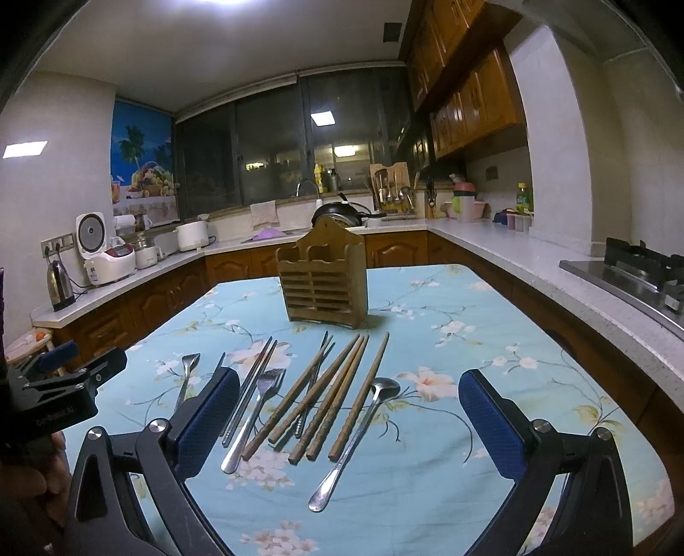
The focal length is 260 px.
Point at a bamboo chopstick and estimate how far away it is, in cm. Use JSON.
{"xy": [343, 437], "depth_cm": 21.9}
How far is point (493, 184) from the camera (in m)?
1.485
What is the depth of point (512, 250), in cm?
63.7
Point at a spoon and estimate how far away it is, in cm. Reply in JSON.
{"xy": [385, 388], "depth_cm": 28.2}
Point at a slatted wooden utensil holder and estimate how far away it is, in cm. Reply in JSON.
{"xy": [321, 273], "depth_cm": 42.9}
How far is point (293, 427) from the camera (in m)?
0.239
